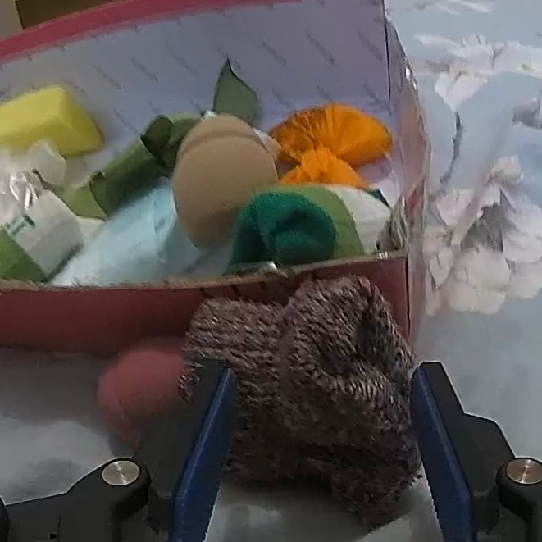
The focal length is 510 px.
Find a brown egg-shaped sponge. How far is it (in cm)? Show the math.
Pixel: (224, 160)
Endpoints: (178, 219), (255, 131)
Size in pixels = √((255 - 178)² + (219 - 131)²) = 117 px
Actual size ≈ 4.4 cm
Distance from the camera = focal length · actual size / size in pixels = 510 · 4.4 / 117 = 19.2 cm
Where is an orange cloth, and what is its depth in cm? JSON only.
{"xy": [337, 138], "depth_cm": 23.5}
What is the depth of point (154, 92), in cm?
28.8
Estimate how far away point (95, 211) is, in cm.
21.9
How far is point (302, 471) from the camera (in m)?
0.134
